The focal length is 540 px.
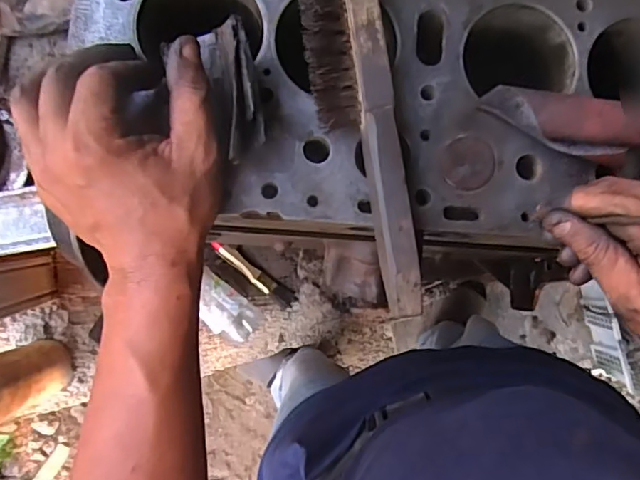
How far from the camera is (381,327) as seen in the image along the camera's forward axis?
1374 millimetres

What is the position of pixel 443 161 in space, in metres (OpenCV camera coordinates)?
(0.080, -0.051, 0.347)

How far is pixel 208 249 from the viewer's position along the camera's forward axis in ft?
2.806

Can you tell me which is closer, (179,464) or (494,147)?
(179,464)

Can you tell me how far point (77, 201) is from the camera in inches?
11.34

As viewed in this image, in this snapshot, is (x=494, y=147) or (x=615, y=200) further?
(x=494, y=147)

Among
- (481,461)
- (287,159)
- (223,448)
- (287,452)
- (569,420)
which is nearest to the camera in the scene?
(481,461)

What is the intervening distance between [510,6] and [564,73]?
0.200 ft

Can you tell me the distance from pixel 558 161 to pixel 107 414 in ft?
1.010

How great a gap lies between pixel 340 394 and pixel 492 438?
0.237 metres

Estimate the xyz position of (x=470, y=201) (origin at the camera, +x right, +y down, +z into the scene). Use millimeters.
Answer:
(98, -25, 348)

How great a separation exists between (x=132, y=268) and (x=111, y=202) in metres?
0.040

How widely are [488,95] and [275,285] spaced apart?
579 mm

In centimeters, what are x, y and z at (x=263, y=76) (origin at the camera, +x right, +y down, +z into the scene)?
(-3.6, -10.4, 34.4)

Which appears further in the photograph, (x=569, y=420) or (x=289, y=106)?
(x=289, y=106)

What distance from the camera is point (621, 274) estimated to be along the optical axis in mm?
288

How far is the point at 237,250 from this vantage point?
2.830ft

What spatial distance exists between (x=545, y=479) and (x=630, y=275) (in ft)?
0.392

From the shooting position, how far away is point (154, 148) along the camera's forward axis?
293mm

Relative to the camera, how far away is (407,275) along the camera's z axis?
0.313m

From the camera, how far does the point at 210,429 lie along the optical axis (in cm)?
135.4

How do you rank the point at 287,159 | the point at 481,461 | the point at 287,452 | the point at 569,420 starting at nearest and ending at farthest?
the point at 481,461 → the point at 569,420 → the point at 287,159 → the point at 287,452

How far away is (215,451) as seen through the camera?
4.406 ft
